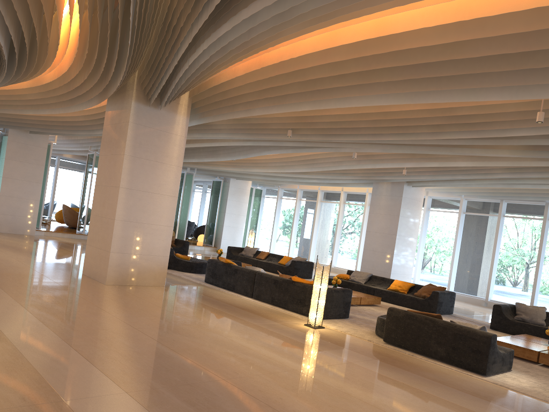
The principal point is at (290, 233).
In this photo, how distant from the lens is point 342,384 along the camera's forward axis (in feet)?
16.7

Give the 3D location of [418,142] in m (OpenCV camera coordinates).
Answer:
(2.40, -1.70, 8.95)

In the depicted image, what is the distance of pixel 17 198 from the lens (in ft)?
53.8

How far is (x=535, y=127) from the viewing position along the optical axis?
716 cm

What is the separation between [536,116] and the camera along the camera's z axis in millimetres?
6871

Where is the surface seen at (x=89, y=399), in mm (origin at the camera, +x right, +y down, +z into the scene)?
(-1586, 1312, 3749)

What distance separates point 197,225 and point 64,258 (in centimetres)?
1664

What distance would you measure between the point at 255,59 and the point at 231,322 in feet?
13.4

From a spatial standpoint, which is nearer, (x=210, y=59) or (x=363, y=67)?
(x=363, y=67)

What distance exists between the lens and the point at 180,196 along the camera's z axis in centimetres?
2115

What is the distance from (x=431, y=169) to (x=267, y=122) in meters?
5.00

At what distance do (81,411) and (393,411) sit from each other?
2.73 metres

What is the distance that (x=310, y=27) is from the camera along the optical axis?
569cm

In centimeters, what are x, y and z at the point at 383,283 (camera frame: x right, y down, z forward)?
(262, 142, 1351)

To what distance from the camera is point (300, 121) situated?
9.70 meters

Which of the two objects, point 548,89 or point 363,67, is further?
point 363,67

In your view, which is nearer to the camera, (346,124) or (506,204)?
(346,124)

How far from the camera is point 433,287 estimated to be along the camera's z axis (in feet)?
40.2

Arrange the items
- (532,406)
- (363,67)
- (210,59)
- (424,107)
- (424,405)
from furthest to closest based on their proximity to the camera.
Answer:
(424,107) > (210,59) > (363,67) > (532,406) > (424,405)

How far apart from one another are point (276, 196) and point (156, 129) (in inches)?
574

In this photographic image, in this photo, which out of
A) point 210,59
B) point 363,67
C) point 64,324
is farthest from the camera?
point 210,59

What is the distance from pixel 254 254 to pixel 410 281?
18.8 ft

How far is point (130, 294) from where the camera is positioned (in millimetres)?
8455
